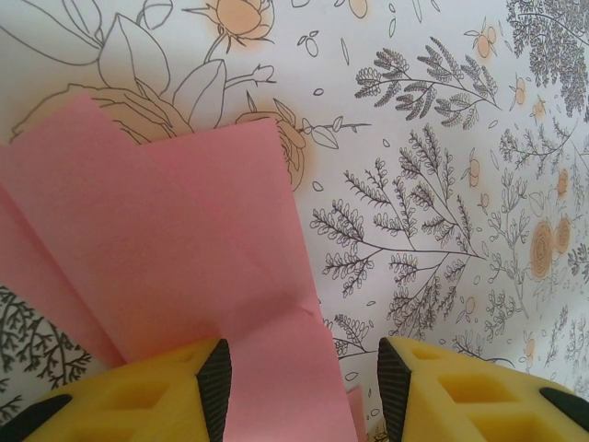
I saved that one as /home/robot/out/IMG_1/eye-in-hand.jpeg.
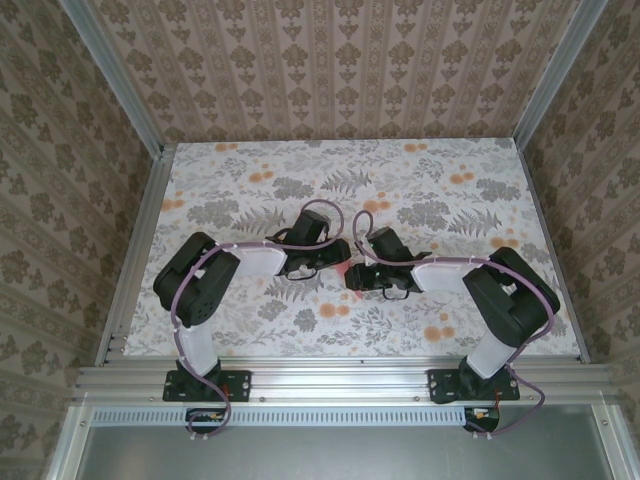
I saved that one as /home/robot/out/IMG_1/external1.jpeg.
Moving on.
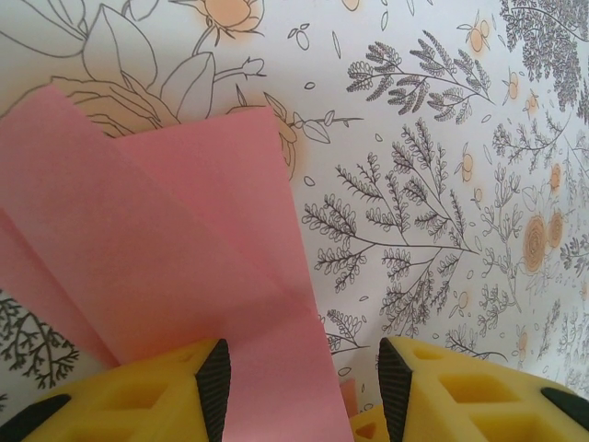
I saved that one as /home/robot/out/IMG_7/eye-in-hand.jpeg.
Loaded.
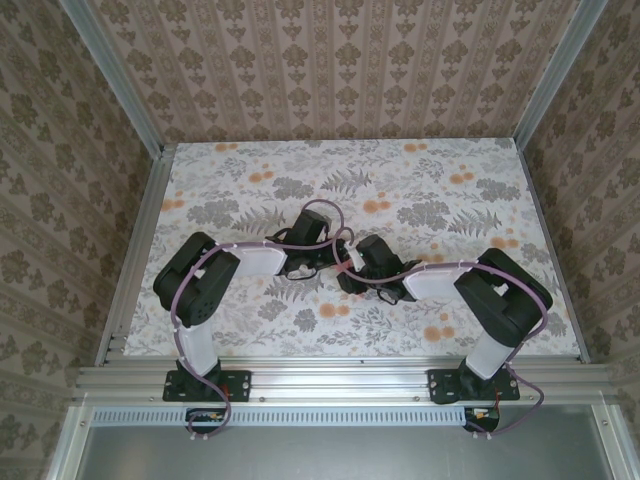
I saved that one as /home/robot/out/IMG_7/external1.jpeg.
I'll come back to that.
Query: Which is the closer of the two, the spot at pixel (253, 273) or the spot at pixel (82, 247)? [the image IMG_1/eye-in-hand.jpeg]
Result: The spot at pixel (82, 247).
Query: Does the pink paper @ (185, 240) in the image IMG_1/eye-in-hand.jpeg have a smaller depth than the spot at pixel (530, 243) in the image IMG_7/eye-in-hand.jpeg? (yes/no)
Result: Yes.
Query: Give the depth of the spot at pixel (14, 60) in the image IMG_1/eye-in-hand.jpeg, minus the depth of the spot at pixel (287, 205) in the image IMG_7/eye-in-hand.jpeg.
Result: -1.6 in.
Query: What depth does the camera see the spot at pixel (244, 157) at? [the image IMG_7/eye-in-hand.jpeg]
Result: 3.8 in.
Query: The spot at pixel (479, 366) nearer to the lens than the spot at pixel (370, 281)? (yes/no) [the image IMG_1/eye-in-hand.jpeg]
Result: Yes.
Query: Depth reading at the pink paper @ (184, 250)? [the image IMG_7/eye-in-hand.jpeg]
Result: 3.5 in.
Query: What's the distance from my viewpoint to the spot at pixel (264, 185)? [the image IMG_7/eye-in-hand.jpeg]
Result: 4.0 in.
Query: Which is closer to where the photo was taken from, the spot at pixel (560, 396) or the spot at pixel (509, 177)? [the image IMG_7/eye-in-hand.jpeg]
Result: The spot at pixel (560, 396).
